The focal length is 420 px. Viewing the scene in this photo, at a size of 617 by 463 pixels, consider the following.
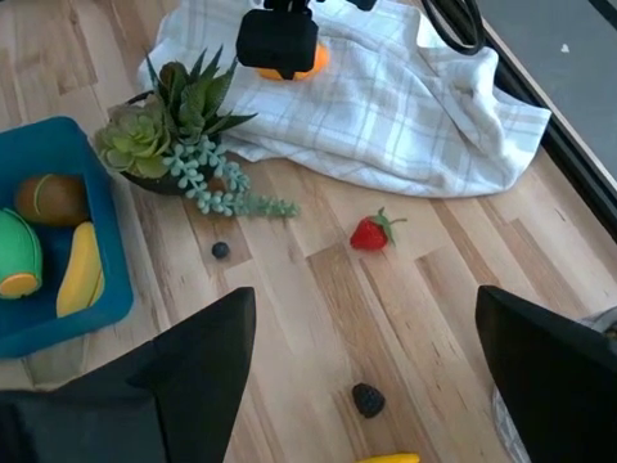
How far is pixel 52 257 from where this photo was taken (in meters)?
0.397

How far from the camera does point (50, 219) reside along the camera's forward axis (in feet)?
1.237

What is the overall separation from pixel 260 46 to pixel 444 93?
19.9 cm

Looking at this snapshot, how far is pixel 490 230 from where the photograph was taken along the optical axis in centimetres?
39.1

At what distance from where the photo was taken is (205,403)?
0.247ft

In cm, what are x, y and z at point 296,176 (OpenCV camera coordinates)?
(-1.1, -5.5, 42.4)

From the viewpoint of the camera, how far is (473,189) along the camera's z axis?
398 millimetres

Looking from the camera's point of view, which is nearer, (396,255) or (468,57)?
(396,255)

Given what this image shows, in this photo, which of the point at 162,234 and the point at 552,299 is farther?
the point at 162,234

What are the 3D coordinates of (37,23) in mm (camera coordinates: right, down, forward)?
(-329, -253, 525)

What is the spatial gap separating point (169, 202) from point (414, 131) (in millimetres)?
253

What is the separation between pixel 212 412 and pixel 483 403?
321 millimetres

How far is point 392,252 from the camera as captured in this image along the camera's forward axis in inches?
15.25

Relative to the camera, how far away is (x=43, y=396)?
40 millimetres

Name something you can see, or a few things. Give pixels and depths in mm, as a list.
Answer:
- yellow banana (81, 269): 362 mm
- green pepper (7, 251): 359 mm
- strawberry (369, 232): 372 mm
- tiny dark berry (219, 251): 390 mm
- brown kiwi (52, 197): 372 mm

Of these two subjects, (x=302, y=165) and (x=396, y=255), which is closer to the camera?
(x=396, y=255)

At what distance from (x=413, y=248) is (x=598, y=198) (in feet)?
0.620

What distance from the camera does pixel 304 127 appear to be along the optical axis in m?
0.406
